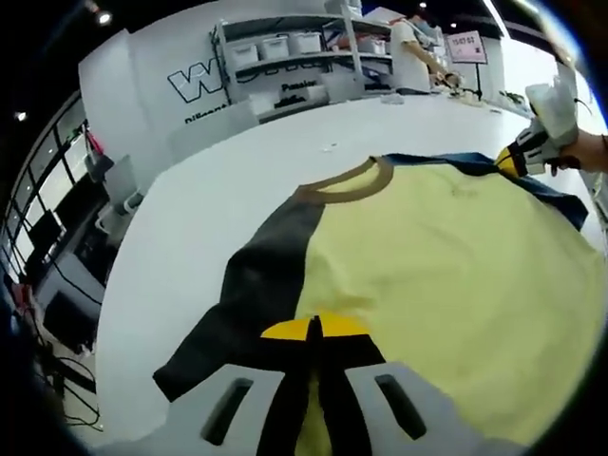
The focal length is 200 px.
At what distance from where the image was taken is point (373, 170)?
9.90 inches

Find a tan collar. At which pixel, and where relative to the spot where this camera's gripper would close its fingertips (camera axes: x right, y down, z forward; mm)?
(347, 182), offset (50, -105, 116)

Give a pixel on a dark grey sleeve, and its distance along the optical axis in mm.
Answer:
(256,285), 141 mm

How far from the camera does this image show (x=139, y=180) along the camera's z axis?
1.610 meters

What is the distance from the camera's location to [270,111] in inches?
66.61

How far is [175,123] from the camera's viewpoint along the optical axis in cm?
171.8

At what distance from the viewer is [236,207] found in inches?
10.24

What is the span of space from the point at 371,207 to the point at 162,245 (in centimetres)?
27.9

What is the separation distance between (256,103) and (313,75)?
1209 mm

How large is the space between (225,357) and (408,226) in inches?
6.93

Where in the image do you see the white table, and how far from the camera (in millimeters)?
[209,190], 335 millimeters

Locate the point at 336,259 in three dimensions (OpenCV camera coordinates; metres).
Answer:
(0.021, 0.024, 0.150)

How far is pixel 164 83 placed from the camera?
1393 millimetres

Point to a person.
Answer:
[413, 47]

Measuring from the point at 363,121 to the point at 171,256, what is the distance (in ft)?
1.826

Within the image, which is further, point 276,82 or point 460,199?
point 276,82

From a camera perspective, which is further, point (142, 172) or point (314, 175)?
point (142, 172)

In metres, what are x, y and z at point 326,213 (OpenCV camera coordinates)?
(0.018, -0.014, 0.201)

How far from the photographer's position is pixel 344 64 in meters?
2.277

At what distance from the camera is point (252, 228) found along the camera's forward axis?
0.215 m

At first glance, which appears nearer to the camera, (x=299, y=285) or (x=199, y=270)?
(x=299, y=285)
